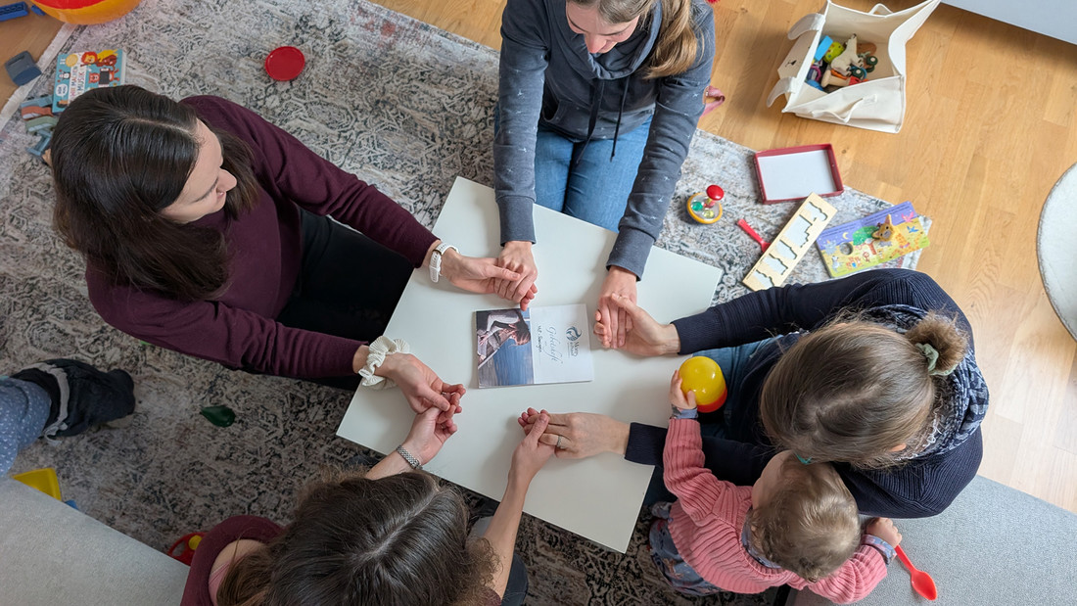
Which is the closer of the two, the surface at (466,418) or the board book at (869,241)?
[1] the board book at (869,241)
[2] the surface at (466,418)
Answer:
2
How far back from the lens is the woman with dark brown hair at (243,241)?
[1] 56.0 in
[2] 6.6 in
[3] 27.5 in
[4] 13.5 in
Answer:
1
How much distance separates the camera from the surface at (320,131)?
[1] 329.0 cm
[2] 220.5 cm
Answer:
2
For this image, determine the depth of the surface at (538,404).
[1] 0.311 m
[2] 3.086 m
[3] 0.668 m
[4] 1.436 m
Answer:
4
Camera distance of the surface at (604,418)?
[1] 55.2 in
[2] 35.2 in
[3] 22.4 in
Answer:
1
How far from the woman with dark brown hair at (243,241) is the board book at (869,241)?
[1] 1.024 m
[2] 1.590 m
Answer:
2
